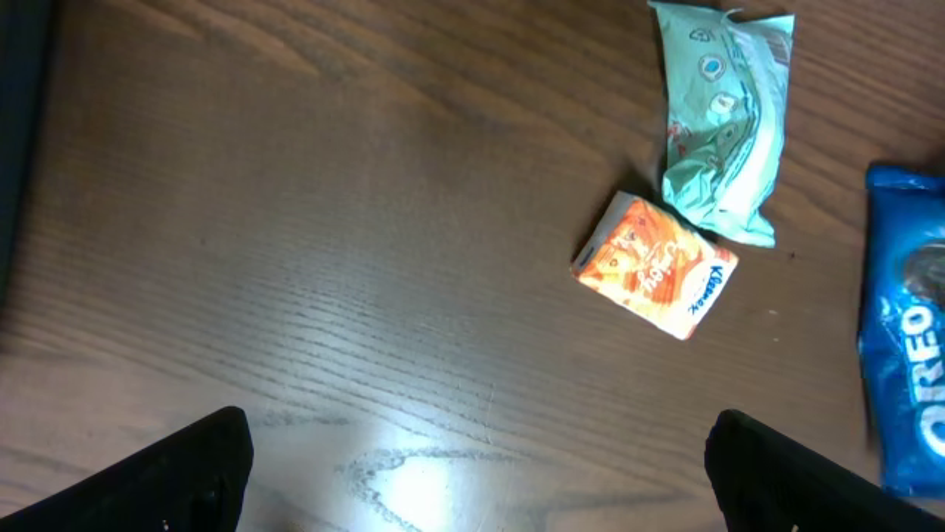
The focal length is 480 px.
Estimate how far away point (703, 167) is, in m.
0.24
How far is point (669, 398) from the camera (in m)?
0.29
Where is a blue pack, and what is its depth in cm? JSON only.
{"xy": [904, 294], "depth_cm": 27.9}
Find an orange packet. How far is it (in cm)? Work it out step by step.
Position in the image: (647, 263)
Edge pixels: (595, 231), (713, 301)
Span in the image = sqrt((713 - 595)^2 + (301 - 231)^2) = 137 px
True span: about 7.3 cm
Distance from the camera = focal length * true span / span in the image = 480 * 7.3 / 137 = 25.6 cm
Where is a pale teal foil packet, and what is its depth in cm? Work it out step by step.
Position in the image: (727, 56)
Edge pixels: (667, 121), (782, 129)
Span in the image = sqrt((782 - 667)^2 + (129 - 121)^2) = 115 px
True span: about 5.6 cm
Distance from the camera = focal length * true span / span in the image = 480 * 5.6 / 115 = 23.4 cm
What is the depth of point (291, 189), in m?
0.26
